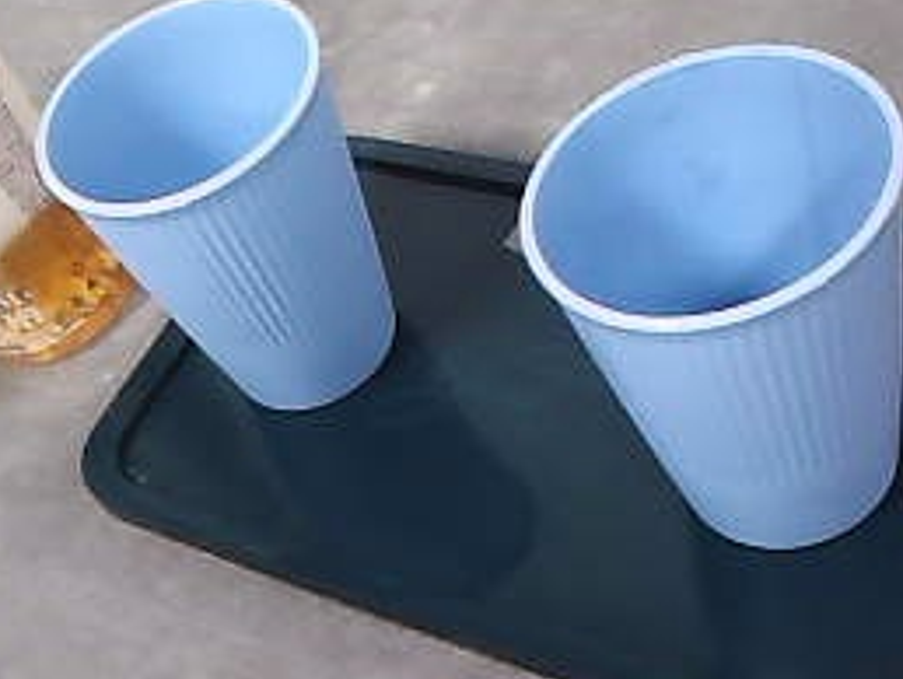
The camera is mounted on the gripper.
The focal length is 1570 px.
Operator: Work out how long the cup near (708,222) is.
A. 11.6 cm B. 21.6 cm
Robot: A
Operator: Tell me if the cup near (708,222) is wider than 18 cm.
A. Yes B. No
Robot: B
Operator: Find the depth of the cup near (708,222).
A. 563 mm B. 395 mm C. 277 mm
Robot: B
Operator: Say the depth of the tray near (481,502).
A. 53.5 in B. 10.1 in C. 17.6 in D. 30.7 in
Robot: C
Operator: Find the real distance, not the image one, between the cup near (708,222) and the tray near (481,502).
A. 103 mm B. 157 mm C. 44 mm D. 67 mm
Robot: A
